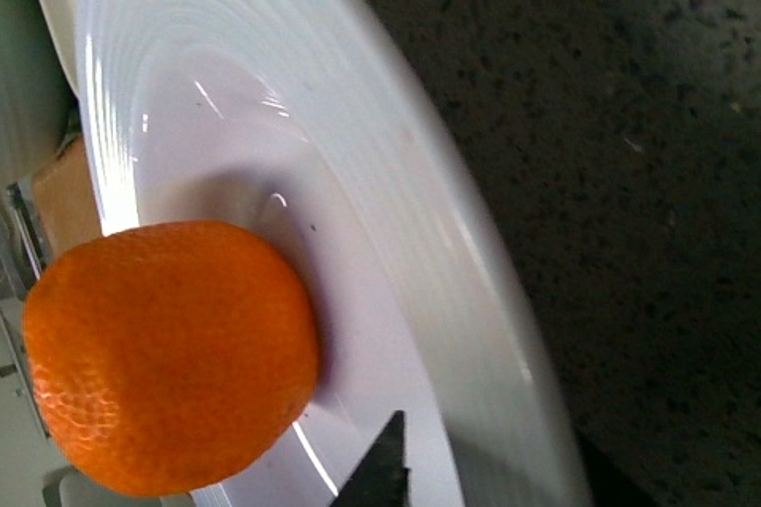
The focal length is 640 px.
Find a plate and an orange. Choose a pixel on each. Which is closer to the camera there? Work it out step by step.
Plate: pixel (378, 215), depth ≈ 7.1 cm
Orange: pixel (170, 353), depth ≈ 13.1 cm
Depths: 7.1 < 13.1
Closer to the camera: plate
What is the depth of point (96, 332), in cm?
12.9
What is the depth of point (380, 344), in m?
0.141
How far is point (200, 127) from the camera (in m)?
0.154
